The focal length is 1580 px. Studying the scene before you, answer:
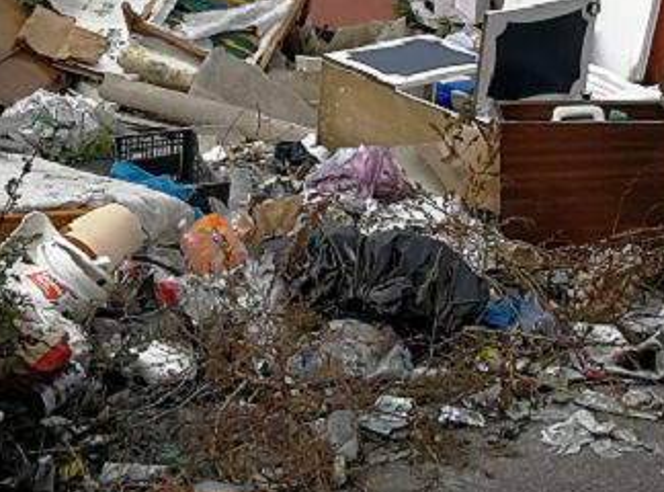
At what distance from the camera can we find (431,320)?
5251 mm

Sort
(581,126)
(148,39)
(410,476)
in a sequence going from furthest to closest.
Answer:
1. (148,39)
2. (581,126)
3. (410,476)

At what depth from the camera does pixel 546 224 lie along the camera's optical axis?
6037 millimetres

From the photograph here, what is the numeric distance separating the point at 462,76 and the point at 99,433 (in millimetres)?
3077

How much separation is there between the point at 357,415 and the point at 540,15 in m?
2.83

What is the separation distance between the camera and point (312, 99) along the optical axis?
26.4 feet

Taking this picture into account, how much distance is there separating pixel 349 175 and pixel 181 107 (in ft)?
4.50

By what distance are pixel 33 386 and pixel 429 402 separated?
1.22m

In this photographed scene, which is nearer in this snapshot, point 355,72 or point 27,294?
point 27,294

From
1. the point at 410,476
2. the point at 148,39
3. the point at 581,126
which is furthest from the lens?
the point at 148,39

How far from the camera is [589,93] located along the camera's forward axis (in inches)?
280

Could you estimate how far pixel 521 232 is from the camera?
6035 millimetres

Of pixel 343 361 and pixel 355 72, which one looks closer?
pixel 343 361

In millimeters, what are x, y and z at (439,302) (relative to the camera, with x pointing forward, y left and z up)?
(5240, -353, -184)

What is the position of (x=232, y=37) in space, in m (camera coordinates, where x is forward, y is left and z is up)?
(8.39, 0.53, 1.12)

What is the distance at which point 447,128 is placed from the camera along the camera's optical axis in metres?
6.53

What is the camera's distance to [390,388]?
491cm

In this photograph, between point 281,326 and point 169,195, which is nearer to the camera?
point 281,326

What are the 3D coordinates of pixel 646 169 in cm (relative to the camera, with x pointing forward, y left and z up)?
(605, -119, 29)

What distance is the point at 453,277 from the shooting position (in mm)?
5315

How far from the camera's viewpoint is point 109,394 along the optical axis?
4.77 metres

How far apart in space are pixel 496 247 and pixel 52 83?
3283 mm

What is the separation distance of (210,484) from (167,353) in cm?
73
